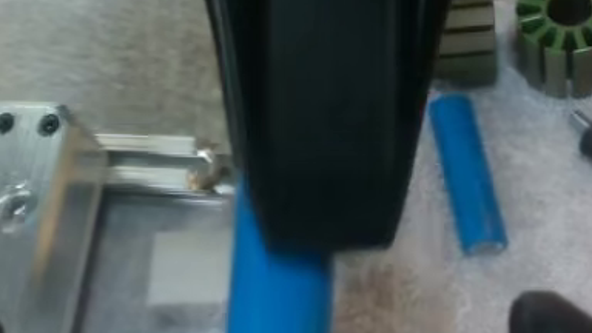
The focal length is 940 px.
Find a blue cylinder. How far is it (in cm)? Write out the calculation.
Pixel: (480, 224)
Endpoints: (447, 94), (486, 253)
Span in pixels = sqrt((486 - 447)^2 + (253 - 94)^2) = 164 px
True span ≈ 6.6 cm
Depth = focal length * true span / span in pixels = 940 * 6.6 / 164 = 37.8 cm
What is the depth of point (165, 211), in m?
0.423
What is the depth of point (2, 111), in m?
0.406
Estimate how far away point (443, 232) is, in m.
0.380
